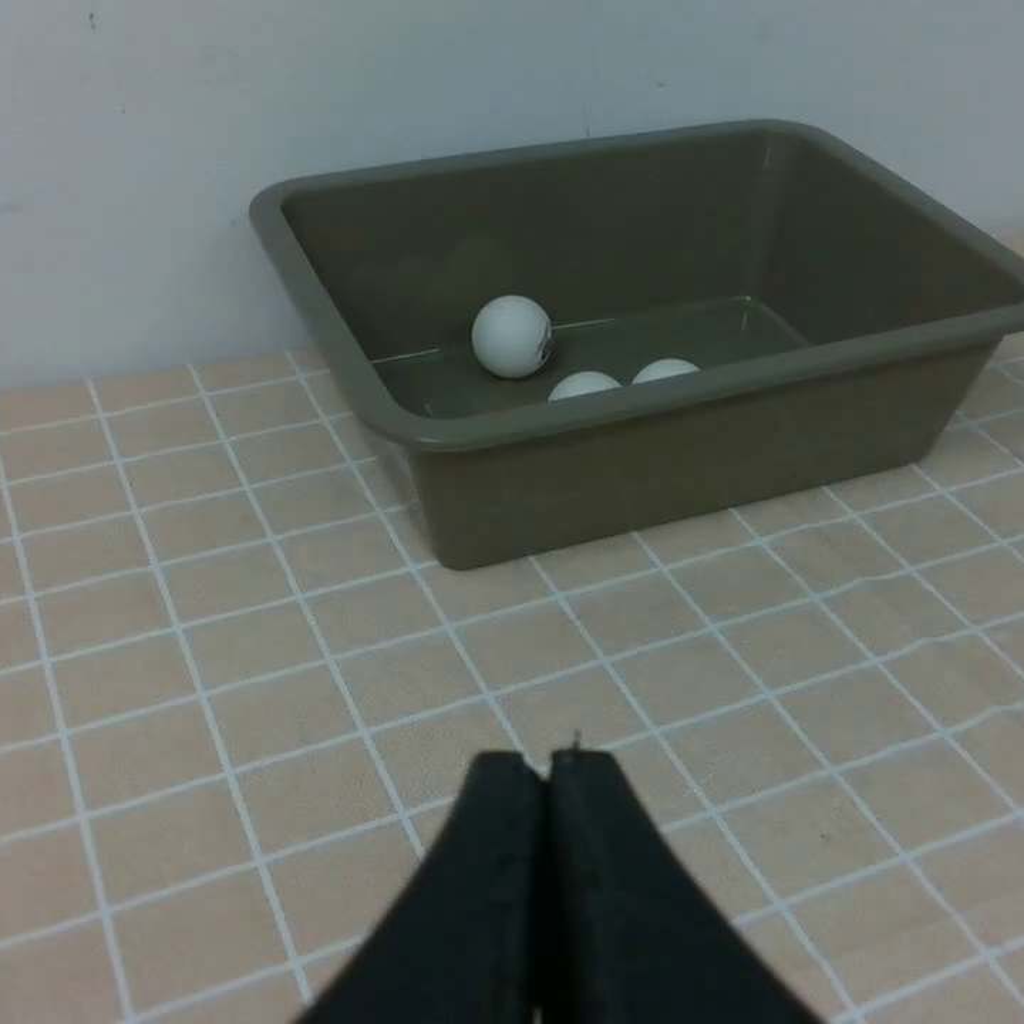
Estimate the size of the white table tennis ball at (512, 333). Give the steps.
Real size ≈ 3.9 cm
Edges: (512, 296), (512, 377)
Size in pixels = 377 − 296 = 81 px
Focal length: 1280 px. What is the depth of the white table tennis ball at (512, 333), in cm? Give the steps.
Distance = focal length × real size ÷ size in pixels = 1280 × 3.9 ÷ 81 = 61.6 cm
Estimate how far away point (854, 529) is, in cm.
55.7
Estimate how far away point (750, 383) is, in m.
0.47
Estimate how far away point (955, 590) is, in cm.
52.8
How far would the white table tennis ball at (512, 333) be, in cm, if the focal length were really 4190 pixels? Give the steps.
Distance = focal length × real size ÷ size in pixels = 4190 × 3.9 ÷ 81 = 201.7 cm
